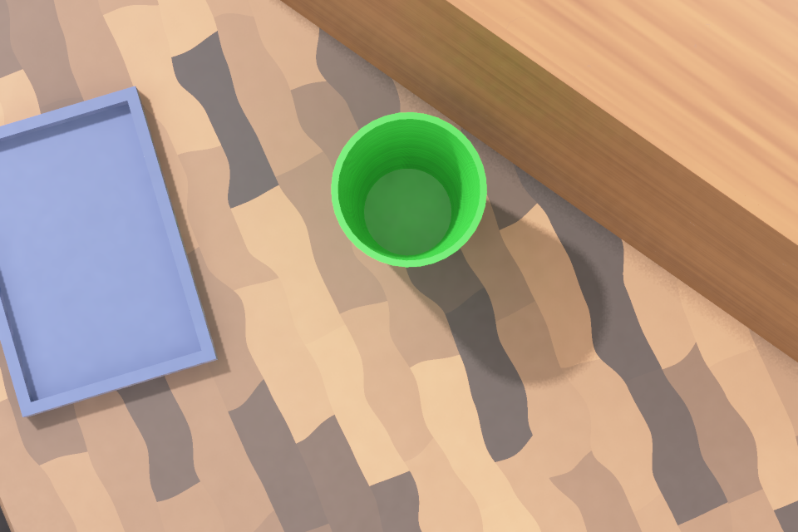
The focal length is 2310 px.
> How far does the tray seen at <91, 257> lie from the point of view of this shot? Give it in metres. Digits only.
1.129
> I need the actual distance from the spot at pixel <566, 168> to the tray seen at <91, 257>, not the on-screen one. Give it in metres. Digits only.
0.245
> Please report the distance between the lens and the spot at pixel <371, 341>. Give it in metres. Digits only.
1.129
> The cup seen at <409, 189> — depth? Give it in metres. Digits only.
1.131
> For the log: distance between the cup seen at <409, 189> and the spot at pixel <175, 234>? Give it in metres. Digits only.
0.116
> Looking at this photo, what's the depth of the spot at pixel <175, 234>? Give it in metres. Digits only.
1.120
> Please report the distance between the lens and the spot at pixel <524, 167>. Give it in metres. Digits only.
1.125
